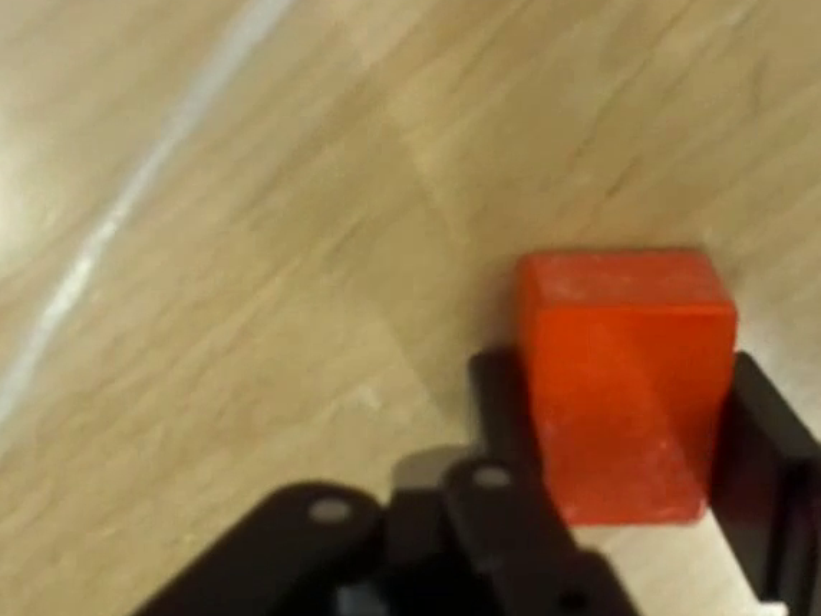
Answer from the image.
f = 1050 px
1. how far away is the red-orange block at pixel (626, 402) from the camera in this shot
Looks like 146 millimeters.
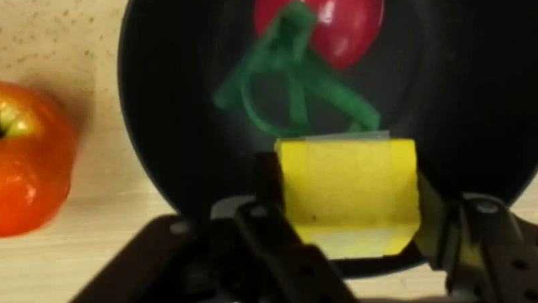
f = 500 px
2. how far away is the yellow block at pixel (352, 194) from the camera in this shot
Looks like 149 millimeters.
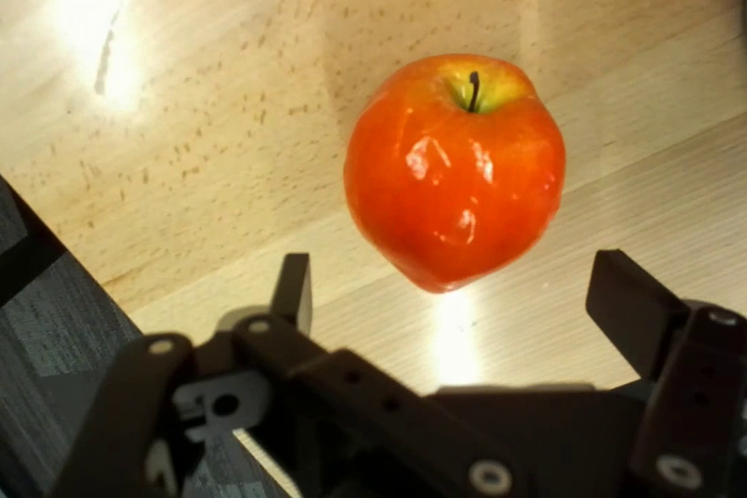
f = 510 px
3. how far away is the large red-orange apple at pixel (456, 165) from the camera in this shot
Looks like 161 millimeters.
